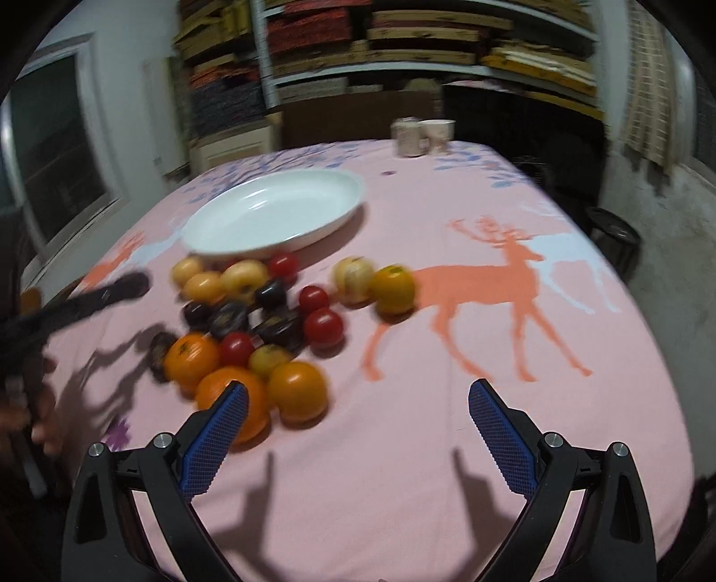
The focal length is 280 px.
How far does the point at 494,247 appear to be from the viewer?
272mm

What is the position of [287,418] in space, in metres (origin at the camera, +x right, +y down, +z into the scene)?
(-0.041, 0.064, 0.143)

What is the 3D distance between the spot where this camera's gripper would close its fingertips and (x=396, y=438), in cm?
4.8

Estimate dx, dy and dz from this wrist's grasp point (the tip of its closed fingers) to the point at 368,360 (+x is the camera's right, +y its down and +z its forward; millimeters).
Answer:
(5, 2, 60)

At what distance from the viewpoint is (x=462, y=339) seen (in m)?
0.19

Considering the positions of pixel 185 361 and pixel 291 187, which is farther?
pixel 291 187

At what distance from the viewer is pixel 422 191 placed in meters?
0.40

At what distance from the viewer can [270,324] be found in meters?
0.20

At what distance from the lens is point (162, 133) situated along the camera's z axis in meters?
1.09

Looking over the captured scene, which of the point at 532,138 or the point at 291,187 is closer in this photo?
the point at 291,187

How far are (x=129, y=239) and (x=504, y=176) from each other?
0.74m

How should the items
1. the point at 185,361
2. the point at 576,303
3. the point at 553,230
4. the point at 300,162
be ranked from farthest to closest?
the point at 300,162
the point at 553,230
the point at 576,303
the point at 185,361

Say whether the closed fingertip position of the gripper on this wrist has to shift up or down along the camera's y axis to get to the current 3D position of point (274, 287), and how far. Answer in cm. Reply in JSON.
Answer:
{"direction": "up", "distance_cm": 5.1}

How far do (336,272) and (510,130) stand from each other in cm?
138.0

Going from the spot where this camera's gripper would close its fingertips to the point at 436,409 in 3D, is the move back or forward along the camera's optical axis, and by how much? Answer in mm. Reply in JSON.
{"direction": "forward", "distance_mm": 28}

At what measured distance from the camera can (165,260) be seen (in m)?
0.33

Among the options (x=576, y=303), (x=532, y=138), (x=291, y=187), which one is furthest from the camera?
(x=532, y=138)

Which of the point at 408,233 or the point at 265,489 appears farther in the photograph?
the point at 408,233

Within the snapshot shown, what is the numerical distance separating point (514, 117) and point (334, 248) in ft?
4.40

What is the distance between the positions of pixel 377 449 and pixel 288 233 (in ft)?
0.86

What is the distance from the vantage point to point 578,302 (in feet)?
0.64

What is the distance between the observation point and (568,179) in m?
1.08

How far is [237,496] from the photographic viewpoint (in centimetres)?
12.0

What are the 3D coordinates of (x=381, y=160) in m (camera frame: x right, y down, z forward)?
(0.047, -0.319, 0.545)

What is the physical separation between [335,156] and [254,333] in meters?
0.55

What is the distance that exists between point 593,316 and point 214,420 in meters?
0.28

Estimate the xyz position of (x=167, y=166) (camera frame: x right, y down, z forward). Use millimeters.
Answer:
(-1186, -855, 1234)
